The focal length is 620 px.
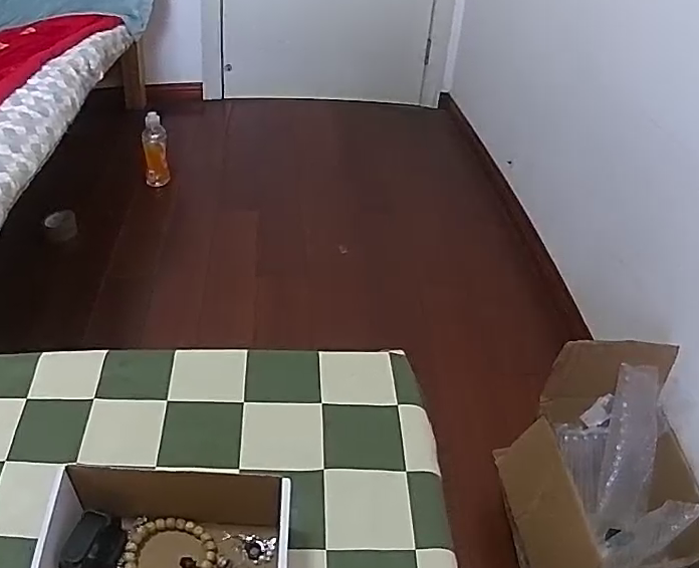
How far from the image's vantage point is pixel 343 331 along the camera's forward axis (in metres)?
1.372

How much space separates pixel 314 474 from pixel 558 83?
134.4cm

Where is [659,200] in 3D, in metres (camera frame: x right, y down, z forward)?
(0.588, -0.187, 1.078)

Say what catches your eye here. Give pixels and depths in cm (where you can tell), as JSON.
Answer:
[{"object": "black case", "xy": [86, 541], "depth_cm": 40.0}, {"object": "wooden bead bracelet", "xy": [172, 558]}]

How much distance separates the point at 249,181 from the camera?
188.9 centimetres

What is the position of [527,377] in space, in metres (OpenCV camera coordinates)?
(0.399, 0.197, 1.331)

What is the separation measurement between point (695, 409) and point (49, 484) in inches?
38.33

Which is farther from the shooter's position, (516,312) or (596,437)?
(516,312)

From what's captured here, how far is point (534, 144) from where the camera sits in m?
1.686

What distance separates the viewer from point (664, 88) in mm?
1046

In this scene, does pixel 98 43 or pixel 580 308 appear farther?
pixel 98 43

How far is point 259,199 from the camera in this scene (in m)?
1.805

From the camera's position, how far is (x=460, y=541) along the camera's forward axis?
98.0cm

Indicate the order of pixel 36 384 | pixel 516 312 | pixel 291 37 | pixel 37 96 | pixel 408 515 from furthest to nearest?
pixel 291 37 → pixel 516 312 → pixel 37 96 → pixel 36 384 → pixel 408 515

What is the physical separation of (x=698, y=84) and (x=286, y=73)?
69.74 inches

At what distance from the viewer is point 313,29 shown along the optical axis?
7.575 ft

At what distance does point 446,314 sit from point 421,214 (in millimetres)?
453

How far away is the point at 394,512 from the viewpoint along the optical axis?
20.13 inches
